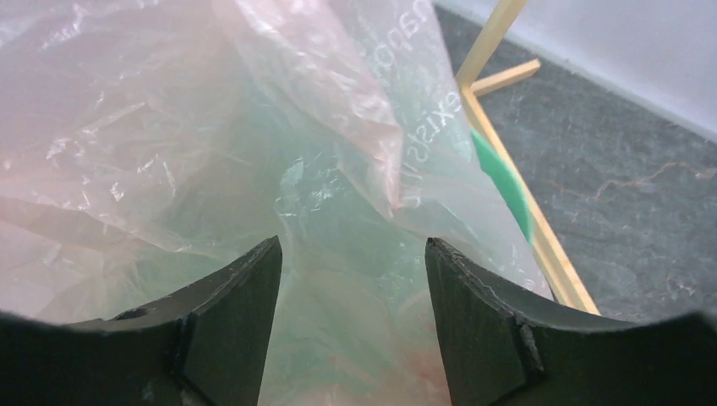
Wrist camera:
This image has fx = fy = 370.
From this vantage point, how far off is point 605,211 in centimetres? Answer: 47.7 centimetres
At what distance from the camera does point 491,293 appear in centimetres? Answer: 8.8 centimetres
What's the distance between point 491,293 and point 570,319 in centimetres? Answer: 2.1 centimetres
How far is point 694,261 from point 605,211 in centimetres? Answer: 12.9 centimetres
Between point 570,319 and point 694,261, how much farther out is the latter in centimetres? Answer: 40.1 centimetres
